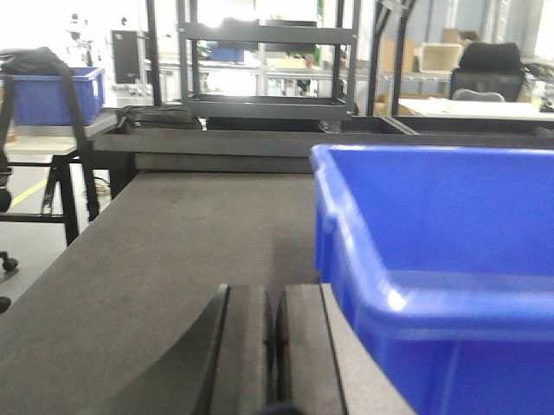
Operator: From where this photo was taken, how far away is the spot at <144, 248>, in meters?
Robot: about 0.648 meters
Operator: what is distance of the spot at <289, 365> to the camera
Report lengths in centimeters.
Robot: about 8.0 centimeters
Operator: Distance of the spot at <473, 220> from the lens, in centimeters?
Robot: about 55.0 centimeters
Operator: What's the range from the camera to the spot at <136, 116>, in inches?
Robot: about 51.6 inches
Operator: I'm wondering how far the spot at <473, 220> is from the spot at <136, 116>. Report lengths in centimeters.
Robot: about 104.5 centimeters
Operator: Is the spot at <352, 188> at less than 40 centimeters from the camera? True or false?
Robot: false
